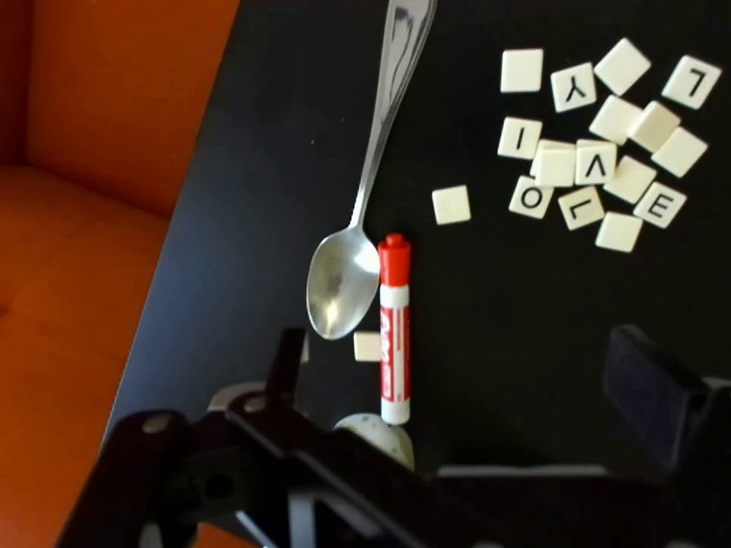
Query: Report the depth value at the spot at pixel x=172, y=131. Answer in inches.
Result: 29.9 in
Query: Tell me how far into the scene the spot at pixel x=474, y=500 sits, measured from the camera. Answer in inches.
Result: 3.4 in
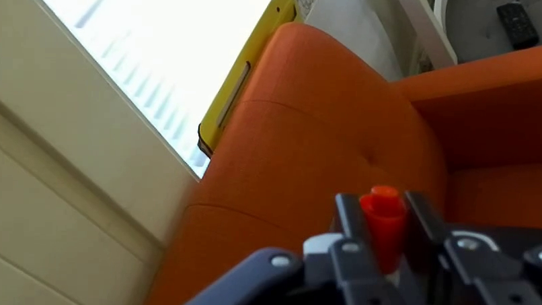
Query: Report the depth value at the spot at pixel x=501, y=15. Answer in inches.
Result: 45.2 in
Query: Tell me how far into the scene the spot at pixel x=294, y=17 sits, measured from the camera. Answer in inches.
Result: 35.9 in
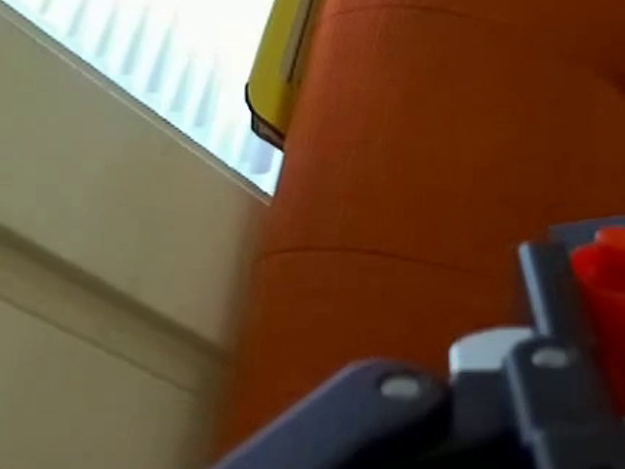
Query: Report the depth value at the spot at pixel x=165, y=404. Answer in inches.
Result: 25.0 in
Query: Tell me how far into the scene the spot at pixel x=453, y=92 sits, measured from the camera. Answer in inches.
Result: 26.3 in
